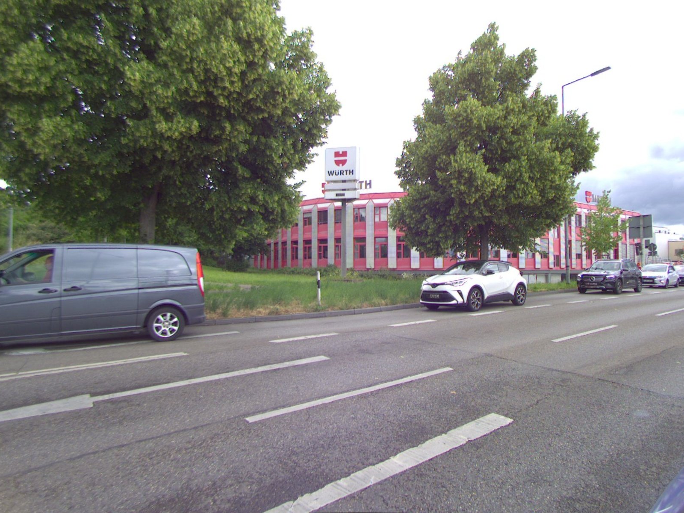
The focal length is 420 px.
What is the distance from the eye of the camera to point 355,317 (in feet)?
36.8

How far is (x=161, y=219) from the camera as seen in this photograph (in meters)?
12.8

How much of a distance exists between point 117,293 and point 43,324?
1188 millimetres

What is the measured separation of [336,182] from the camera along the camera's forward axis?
27.1m

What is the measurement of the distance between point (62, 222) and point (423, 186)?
1334cm

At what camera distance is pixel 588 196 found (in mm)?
47289

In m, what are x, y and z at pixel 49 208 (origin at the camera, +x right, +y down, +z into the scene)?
(-8.21, -1.31, 12.32)

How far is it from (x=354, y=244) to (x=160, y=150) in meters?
31.3

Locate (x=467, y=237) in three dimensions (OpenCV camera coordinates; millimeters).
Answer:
(5770, -854, 19274)

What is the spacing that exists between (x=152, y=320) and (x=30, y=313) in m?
1.87

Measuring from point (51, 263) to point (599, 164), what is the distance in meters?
20.2

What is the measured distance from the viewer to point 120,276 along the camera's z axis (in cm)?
796

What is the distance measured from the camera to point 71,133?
920 centimetres

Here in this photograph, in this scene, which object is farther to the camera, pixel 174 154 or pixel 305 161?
pixel 305 161

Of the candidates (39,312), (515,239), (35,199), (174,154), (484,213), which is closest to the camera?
(39,312)

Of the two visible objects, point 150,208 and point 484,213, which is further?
point 484,213

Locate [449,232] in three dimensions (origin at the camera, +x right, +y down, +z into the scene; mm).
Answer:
(4700, -1000, 18366)

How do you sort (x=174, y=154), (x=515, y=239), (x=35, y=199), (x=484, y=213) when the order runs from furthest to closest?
1. (x=515, y=239)
2. (x=484, y=213)
3. (x=35, y=199)
4. (x=174, y=154)

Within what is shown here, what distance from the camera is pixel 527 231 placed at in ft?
64.9

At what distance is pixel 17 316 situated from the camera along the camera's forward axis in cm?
733

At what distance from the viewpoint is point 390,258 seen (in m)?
39.5

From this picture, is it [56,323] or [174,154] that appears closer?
[56,323]

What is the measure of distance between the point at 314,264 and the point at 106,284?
35.6 metres
